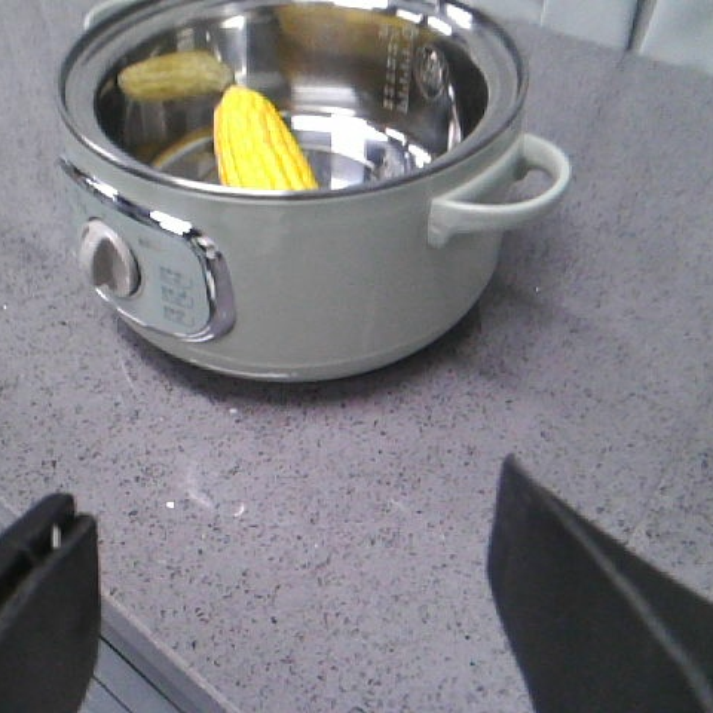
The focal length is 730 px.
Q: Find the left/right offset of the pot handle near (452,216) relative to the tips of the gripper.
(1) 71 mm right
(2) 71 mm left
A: 1
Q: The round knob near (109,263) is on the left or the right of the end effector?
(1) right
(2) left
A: 2
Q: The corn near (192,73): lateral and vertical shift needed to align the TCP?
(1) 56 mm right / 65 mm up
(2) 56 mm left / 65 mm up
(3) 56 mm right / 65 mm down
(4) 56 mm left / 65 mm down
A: 2
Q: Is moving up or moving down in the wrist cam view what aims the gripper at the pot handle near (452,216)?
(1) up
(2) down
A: 1
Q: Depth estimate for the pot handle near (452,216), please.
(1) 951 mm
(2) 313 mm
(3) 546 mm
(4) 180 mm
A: 2
